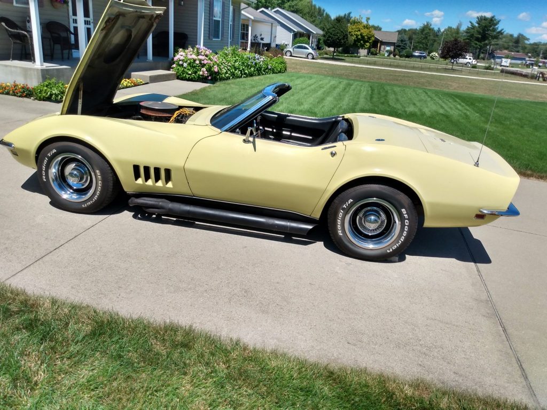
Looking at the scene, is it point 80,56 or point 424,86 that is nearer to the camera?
point 80,56

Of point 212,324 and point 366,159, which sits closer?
point 212,324

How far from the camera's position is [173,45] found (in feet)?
62.6

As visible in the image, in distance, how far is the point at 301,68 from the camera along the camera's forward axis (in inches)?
1171

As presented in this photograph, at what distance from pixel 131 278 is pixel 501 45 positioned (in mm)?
4213

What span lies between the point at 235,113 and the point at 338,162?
1.14 meters

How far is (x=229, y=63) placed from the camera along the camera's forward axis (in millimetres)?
16344

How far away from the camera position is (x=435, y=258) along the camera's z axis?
14.1 feet

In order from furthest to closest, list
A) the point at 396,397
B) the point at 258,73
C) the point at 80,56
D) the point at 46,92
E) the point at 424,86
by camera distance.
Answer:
the point at 424,86 > the point at 258,73 > the point at 80,56 > the point at 46,92 > the point at 396,397

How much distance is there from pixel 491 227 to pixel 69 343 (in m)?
4.72

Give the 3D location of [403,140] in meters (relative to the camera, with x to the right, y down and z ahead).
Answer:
(1.21, -0.61, 4.11)

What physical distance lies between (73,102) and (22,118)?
4.01 meters

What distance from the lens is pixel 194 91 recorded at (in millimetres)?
12711

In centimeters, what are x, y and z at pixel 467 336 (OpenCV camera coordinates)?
(141, 96, 319)

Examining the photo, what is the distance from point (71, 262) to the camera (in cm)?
355

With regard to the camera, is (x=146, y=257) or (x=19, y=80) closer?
(x=146, y=257)

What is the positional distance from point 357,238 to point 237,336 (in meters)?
1.61

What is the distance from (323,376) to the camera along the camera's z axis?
8.61 ft

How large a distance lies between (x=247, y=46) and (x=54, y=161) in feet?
118

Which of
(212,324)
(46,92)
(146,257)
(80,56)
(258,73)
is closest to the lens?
(212,324)

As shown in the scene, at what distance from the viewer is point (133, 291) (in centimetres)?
327

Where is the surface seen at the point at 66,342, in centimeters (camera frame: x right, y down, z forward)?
(-124, 82, 263)

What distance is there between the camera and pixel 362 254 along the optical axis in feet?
13.2
